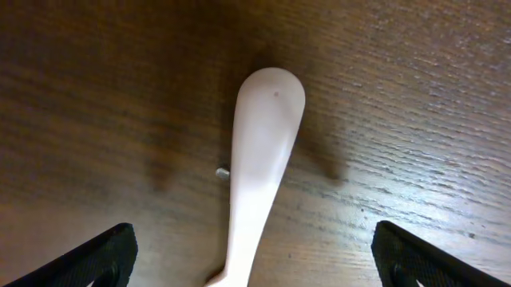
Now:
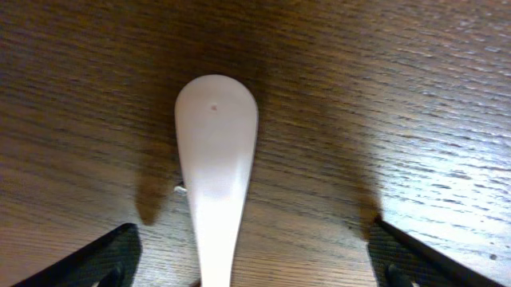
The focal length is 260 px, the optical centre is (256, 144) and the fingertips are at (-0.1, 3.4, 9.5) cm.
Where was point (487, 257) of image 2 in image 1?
[468, 235]
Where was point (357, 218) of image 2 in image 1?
[370, 201]
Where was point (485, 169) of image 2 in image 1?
[469, 157]
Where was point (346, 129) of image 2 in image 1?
[369, 121]
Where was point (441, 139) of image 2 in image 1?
[439, 131]
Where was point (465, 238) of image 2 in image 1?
[452, 219]
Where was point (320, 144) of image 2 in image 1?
[347, 132]
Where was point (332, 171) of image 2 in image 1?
[353, 156]
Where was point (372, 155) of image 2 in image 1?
[386, 143]
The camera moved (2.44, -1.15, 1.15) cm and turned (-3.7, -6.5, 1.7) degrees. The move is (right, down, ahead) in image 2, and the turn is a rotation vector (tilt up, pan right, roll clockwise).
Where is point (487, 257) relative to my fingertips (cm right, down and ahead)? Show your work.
In image 1: (468, 235)
Lens distortion: small
Corrected for the turn = (468, 235) rotated by (3.7, 6.5, -1.7) degrees = (520, 218)
Disparity in y = 218 - 257 = -39 px
Pixels from centre = 218 - 144 = 74 px
Depth = (focal length * move down - pixels from centre * move ahead) / disparity = (260 * (-1.15) - 74 * 1.15) / (-39) = (-299 - 85.1) / (-39) = -384.1 / (-39) = 9.8 cm
Right of the camera = (x - centre x) * depth / focal length = (487 - 256) * 9.8 / 260 = 8.7 cm
Down from the camera = (y - centre y) * depth / focal length = (257 - 144) * 9.8 / 260 = 4.3 cm
From the fingertips = (right, down, depth) - fingertips = (8.7, 4.3, 9.8) - (-0.1, 3.4, 9.5) = (8.8, 0.9, 0.3) cm
Would closing now pinch that exact spot? no
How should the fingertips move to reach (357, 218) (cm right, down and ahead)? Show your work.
In image 1: (370, 201)
Lens distortion: small
Corrected for the turn = (370, 201) rotated by (3.7, 6.5, -1.7) degrees = (407, 182)
Disparity in x = 407 - 357 = 50 px
Pixels from centre = 407 - 256 = 151 px
Depth = (focal length * move right - pixels from centre * move ahead) / disparity = (260 * 2.44 - 151 * 1.15) / 50 = (634.4 - 173.65) / 50 = 460.75 / 50 = 9.2 cm
Right of the camera = (x - centre x) * depth / focal length = (357 - 256) * 9.2 / 260 = 3.6 cm
Down from the camera = (y - centre y) * depth / focal length = (218 - 144) * 9.2 / 260 = 2.6 cm
From the fingertips = (right, down, depth) - fingertips = (3.6, 2.6, 9.2) - (-0.1, 3.4, 9.5) = (3.7, -0.8, -0.3) cm
Would closing now pinch that exact spot? maybe
